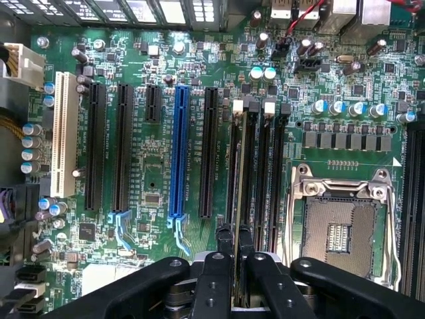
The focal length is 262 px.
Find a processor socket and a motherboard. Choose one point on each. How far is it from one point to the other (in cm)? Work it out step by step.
Processor socket: at (339, 233), depth: about 18.5 cm
Motherboard: at (153, 192), depth: about 19.0 cm
Gap across the image: about 13.6 cm
Depth gap = 19.0 - 18.5 = 0.5 cm
Distance = sqrt(gap across the image^2 + depth gap^2) = sqrt(13.6^2 + 0.5^2) = 13.6 cm
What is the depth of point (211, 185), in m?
0.18
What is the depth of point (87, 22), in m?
0.18
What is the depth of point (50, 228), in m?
0.19
